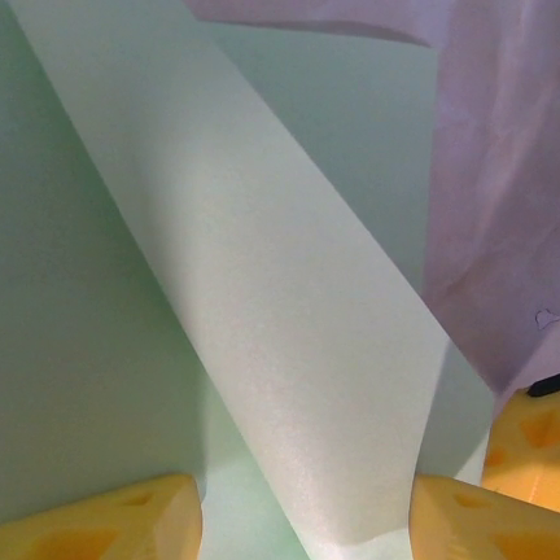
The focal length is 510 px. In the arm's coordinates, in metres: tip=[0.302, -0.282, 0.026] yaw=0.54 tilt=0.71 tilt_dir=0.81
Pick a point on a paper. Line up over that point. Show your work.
Paper: at (319, 346)
Going straight down, the gripper lands at: (301, 499)
Error right in the picture ≈ -0.004 m
Error up in the picture ≈ 0.033 m
Picture right, in the arm's axes = (cos(yaw), sin(yaw)) = (cos(0.54), sin(0.54)) = (0.858, 0.514)
Picture up, in the arm's axes = (-sin(yaw), cos(yaw)) = (-0.514, 0.858)
Move = error right · picture right + error up · picture up = -0.004 · (0.858, 0.514) + 0.033 · (-0.514, 0.858) = (-0.020, 0.026) m
Target = tip + move = (0.302, -0.282) + (-0.020, 0.026) = (0.282, -0.256) m
Distance to move = √((-0.020)² + 0.026²) = 0.033 m
Already lined up (within 0.02 m)? 0.033 ≥ 0.02, so no
